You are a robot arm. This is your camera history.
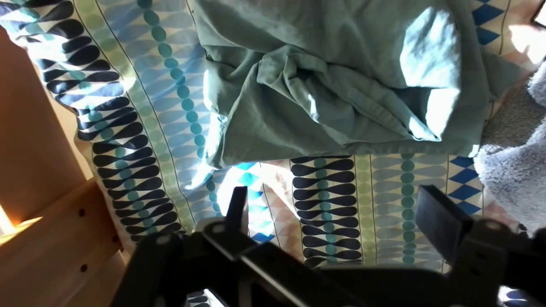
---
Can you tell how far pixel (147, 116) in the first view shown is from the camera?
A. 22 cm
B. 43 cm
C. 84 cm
B.
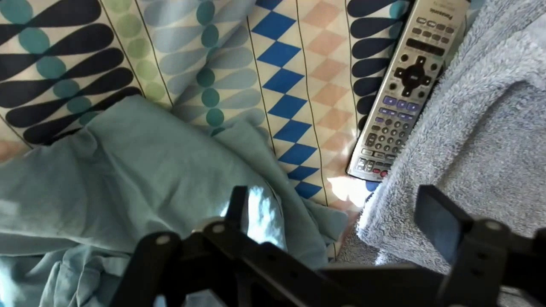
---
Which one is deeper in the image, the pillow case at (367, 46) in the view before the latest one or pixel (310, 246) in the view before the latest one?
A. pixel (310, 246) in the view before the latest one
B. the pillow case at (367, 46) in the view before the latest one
A.
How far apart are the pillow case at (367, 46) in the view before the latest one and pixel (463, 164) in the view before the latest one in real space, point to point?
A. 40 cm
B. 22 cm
B.
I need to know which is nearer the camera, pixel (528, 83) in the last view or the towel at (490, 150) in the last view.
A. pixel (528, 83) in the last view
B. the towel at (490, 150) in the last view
A.
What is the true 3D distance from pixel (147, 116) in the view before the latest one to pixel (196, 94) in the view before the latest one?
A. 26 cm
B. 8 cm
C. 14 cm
B.
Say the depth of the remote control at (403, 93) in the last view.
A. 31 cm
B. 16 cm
A.
